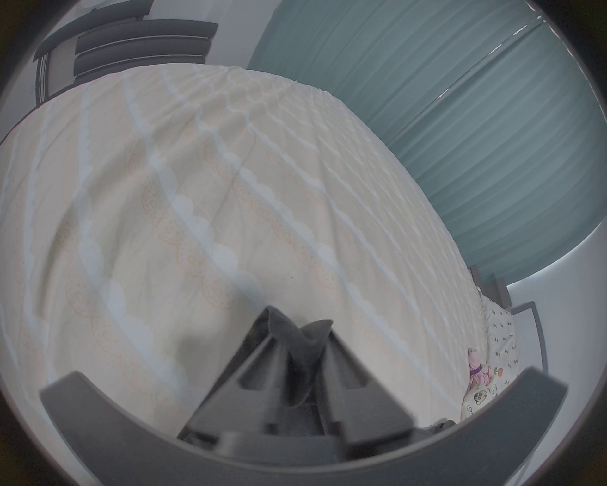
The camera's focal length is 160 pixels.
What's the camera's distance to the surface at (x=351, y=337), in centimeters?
13.9 centimeters.
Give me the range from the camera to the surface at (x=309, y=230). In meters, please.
0.169 meters.
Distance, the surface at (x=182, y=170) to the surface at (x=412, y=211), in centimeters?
54.0 centimeters.
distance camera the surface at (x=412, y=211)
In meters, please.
0.435 meters.
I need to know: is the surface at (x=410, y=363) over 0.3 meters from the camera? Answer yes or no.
No.
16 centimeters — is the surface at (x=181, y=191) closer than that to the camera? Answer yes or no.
Yes.
